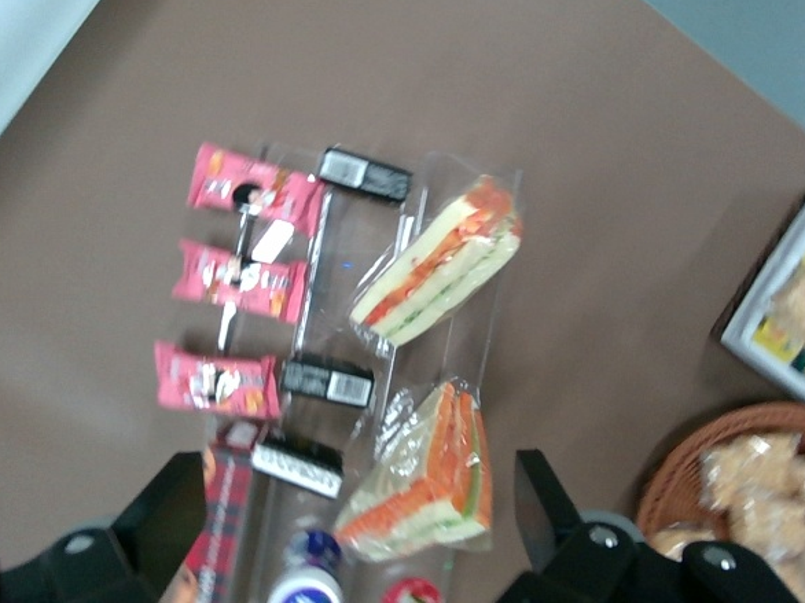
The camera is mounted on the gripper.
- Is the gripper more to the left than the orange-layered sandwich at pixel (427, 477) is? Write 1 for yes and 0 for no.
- 1
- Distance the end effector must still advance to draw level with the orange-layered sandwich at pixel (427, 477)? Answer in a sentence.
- The approach depth from the fingertips to the orange-layered sandwich at pixel (427, 477) is about 6.2 in.
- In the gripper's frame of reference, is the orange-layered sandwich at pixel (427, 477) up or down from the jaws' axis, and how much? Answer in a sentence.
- The up/down move of the end effector in its own frame that lines it up with the orange-layered sandwich at pixel (427, 477) is 3.6 in down.
